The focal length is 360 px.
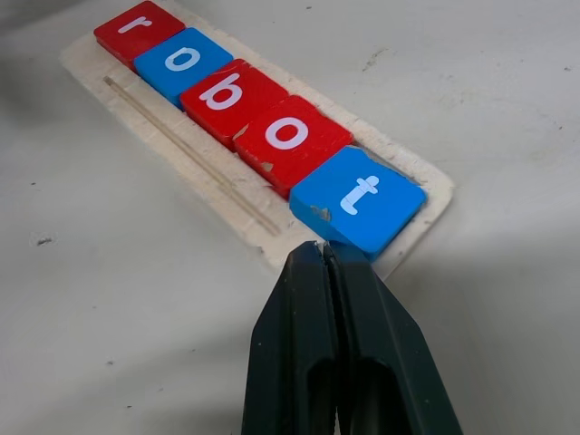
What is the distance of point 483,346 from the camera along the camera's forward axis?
9.6cm

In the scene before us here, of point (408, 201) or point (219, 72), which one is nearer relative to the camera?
point (408, 201)

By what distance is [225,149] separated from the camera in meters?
0.128

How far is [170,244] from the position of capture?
118 mm

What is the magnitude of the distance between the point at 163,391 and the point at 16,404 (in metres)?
0.041

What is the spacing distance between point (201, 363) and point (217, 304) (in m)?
0.017

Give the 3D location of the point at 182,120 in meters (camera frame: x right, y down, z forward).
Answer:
(-0.038, -0.036, 0.136)

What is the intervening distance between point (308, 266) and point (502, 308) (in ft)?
0.202

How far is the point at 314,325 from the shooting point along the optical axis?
6.3 cm

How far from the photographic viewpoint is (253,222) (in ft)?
0.380

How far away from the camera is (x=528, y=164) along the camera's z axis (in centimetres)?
12.2

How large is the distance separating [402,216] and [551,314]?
1.94 inches

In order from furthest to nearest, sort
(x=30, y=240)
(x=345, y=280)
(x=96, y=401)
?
(x=30, y=240), (x=96, y=401), (x=345, y=280)

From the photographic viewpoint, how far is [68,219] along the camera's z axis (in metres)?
0.126

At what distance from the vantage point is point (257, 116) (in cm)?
12.7

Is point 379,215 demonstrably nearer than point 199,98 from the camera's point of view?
Yes

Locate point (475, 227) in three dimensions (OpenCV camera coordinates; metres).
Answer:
(0.060, 0.004, 0.112)

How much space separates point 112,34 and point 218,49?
50 millimetres

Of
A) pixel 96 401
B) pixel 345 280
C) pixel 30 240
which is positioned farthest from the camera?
pixel 30 240

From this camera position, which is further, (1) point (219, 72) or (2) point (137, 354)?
(1) point (219, 72)

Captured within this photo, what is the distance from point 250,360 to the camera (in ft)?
0.201

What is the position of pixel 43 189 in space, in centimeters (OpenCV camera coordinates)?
(-8.9, -1.0, 13.3)

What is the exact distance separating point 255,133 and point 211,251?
42mm
